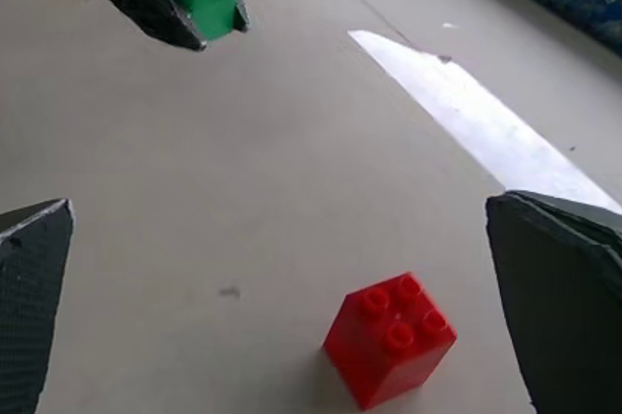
Input: Give your best guess for how wide the red cube is.
Output: Looks like 0.046 m.
Input: In this picture, how far from the camera is the red cube?
Output: Around 0.208 m.
